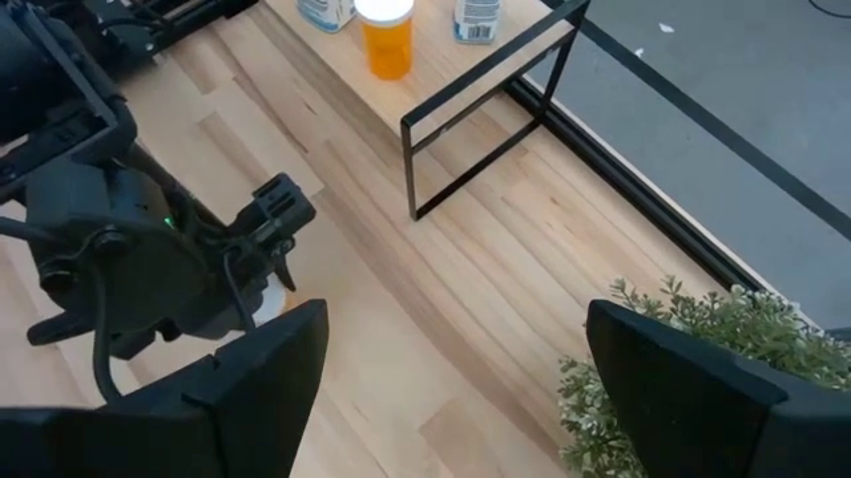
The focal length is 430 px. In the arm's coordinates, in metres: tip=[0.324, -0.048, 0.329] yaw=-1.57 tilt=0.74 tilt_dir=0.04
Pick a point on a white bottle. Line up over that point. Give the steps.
White bottle: at (468, 25)
Going straight down, the gripper lands at: (447, 387)
Offset right in the image ≈ 0.022 m
Offset up in the image ≈ 0.287 m
Image right, in the arm's axes = (cos(yaw), sin(yaw)) = (cos(-1.57), sin(-1.57)) = (0.001, -1.000)
Image up, in the arm's axes = (-sin(yaw), cos(yaw)) = (1.000, 0.001)
Move = offset right × image right + offset up × image up = 0.022 × (0.001, -1.000) + 0.287 × (1.000, 0.001) = (0.287, -0.022) m
Target = tip + move = (0.324, -0.048) + (0.287, -0.022) = (0.611, -0.070) m
Distance to move = √(0.287² + (-0.022)²) = 0.288 m
Lined up to begin with (within 0.02 m)? 0.288 ≥ 0.02, so no
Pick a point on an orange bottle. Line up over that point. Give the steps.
Orange bottle: at (394, 41)
Going straight down, the gripper lands at: (447, 387)
Offset right in the image ≈ -0.039 m
Offset up in the image ≈ 0.242 m
Image right, in the arm's axes = (cos(yaw), sin(yaw)) = (cos(-1.57), sin(-1.57)) = (0.001, -1.000)
Image up, in the arm's axes = (-sin(yaw), cos(yaw)) = (1.000, 0.001)
Move = offset right × image right + offset up × image up = -0.039 × (0.001, -1.000) + 0.242 × (1.000, 0.001) = (0.242, 0.039) m
Target = tip + move = (0.324, -0.048) + (0.242, 0.039) = (0.566, -0.009) m
Distance to move = √(0.242² + 0.039²) = 0.245 m
Lined up to begin with (within 0.02 m)? 0.245 ≥ 0.02, so no
